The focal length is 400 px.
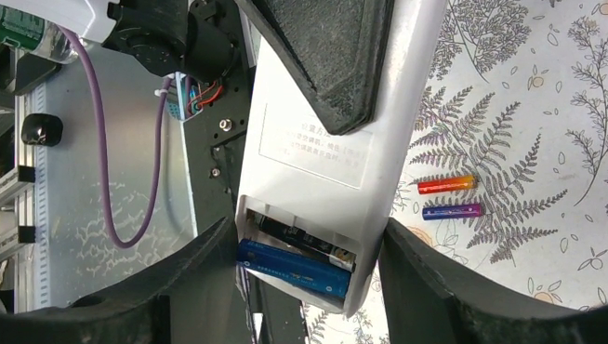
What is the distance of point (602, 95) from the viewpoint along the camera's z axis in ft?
0.877

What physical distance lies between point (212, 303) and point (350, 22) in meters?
0.084

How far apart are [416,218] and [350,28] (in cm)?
24.8

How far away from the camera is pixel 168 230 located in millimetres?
489

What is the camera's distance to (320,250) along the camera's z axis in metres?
0.137

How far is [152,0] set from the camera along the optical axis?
1.148ft

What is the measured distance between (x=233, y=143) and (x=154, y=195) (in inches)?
5.32

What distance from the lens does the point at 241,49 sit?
1.484 ft

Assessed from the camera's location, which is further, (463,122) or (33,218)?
(33,218)

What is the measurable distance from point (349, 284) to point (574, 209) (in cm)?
21.6

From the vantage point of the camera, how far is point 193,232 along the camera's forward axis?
18.18 inches

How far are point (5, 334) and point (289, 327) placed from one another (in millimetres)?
363

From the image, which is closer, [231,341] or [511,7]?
[511,7]

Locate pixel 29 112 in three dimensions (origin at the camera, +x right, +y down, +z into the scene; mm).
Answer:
(-516, -111, 757)

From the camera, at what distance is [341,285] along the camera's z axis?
0.436ft

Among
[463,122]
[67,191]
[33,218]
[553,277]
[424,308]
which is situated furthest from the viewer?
[33,218]

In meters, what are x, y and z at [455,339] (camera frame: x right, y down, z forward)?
(0.026, 0.029, 0.068)

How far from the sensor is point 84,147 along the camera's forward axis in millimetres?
627

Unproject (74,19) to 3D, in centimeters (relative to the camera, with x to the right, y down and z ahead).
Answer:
(-18.8, -12.5, 33.1)

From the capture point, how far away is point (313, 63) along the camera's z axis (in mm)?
111

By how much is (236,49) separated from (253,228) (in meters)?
0.347

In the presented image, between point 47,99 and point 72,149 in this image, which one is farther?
point 47,99

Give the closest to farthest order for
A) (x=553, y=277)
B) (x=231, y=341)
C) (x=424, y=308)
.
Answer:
(x=424, y=308), (x=553, y=277), (x=231, y=341)
